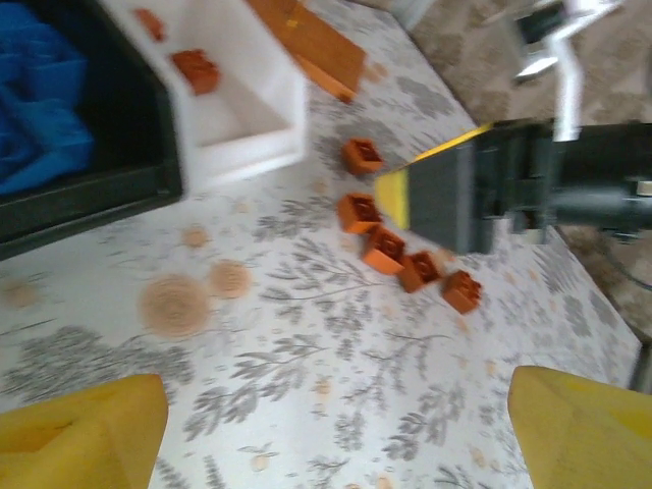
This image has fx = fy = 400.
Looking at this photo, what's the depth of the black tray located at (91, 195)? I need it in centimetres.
Roughly 20.8 centimetres from the viewpoint.

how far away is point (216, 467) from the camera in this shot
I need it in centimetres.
21.2 centimetres, roughly.

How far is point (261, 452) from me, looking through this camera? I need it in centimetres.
22.8 centimetres from the camera.

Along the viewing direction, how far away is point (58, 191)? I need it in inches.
Its depth is about 7.7 inches.

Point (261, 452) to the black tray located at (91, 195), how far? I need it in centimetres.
Close to 17.2 centimetres.

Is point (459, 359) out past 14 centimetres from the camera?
Yes

